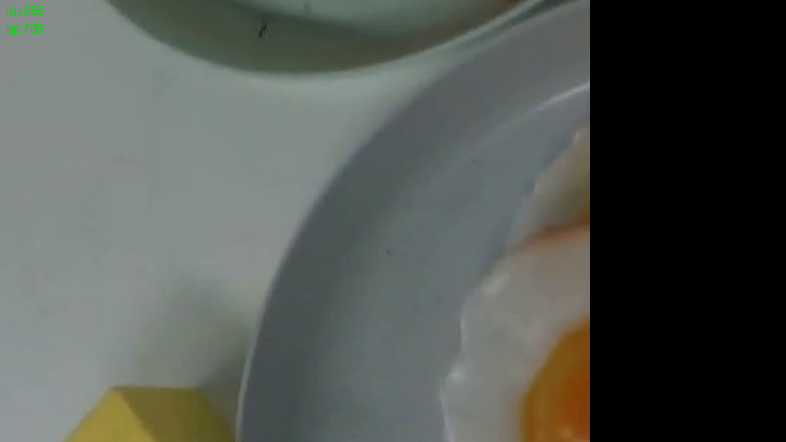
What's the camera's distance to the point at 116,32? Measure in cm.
33.4 centimetres

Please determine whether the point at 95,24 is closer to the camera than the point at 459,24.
no

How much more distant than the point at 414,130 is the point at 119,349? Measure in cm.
4.8 centimetres

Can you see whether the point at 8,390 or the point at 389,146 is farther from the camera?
the point at 8,390

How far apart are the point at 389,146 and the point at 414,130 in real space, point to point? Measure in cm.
0.6 centimetres

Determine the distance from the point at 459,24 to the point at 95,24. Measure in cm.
10.6 centimetres

